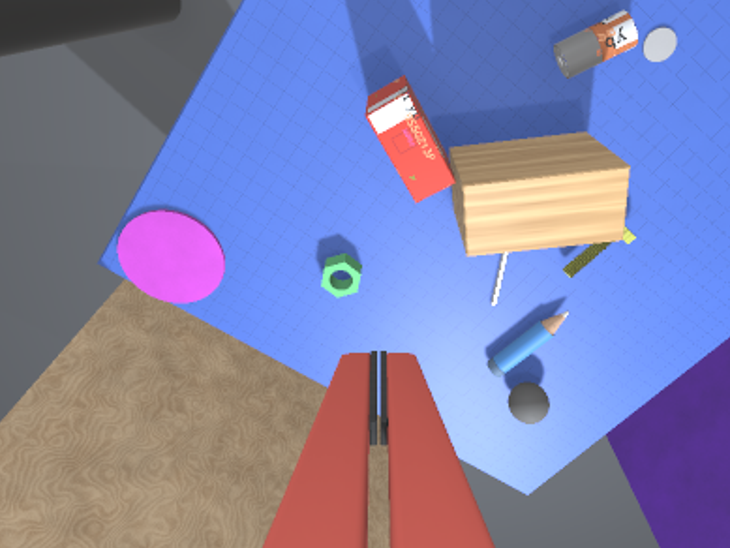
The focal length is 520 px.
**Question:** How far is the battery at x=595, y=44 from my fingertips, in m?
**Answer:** 0.323

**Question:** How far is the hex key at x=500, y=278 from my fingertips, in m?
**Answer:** 0.362

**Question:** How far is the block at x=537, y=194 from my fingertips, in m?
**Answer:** 0.252

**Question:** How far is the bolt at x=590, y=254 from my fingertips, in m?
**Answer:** 0.365

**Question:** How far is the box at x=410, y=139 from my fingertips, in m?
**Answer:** 0.247

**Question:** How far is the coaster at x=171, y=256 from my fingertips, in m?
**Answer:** 0.386

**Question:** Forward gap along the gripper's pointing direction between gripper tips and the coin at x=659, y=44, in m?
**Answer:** 0.305

